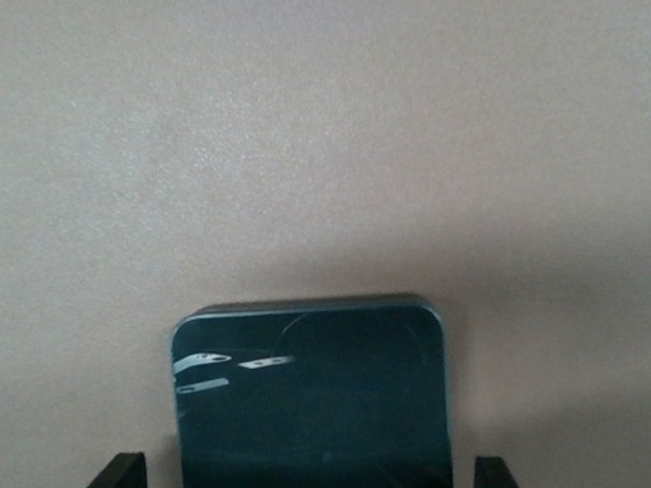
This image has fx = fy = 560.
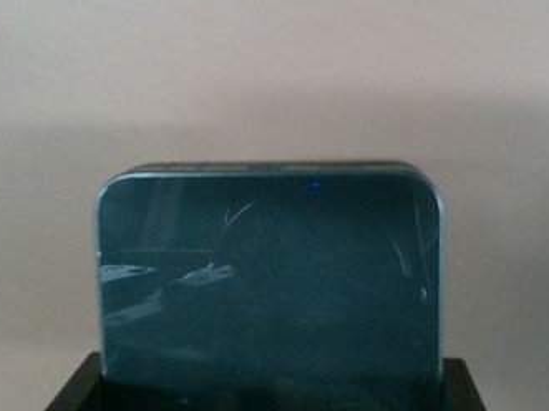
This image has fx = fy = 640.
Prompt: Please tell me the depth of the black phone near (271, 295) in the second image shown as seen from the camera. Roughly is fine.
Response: 14 centimetres

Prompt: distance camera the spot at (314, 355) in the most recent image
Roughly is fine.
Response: 14 centimetres

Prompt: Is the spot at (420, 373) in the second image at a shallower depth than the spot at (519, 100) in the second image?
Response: yes

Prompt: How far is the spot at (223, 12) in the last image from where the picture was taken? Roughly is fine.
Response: 23 centimetres

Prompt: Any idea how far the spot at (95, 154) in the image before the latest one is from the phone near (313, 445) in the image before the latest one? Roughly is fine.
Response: 10 centimetres

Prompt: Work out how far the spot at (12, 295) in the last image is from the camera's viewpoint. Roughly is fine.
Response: 26 centimetres

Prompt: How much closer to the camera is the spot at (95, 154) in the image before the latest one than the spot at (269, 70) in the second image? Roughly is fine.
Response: 7 centimetres

